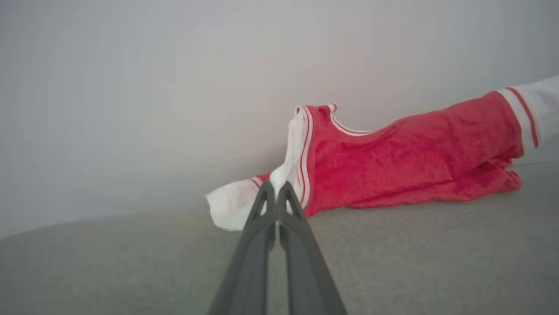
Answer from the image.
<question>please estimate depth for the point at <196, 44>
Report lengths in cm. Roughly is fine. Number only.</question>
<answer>24</answer>
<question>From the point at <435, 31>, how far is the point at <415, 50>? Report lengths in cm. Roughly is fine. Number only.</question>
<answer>3</answer>
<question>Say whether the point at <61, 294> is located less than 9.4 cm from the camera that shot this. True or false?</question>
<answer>False</answer>
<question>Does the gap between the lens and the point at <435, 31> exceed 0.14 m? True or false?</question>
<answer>True</answer>
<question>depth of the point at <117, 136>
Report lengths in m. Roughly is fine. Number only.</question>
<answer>0.30</answer>
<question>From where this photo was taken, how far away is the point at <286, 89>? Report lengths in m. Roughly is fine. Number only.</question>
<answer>0.29</answer>
